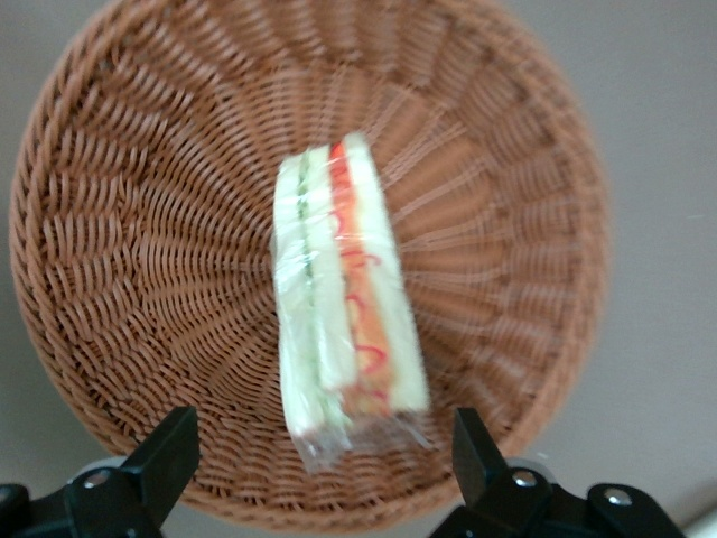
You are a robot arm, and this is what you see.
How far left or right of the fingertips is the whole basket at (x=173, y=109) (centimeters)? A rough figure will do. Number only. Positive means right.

-9

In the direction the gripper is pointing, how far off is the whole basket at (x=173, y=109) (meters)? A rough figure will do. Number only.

0.09

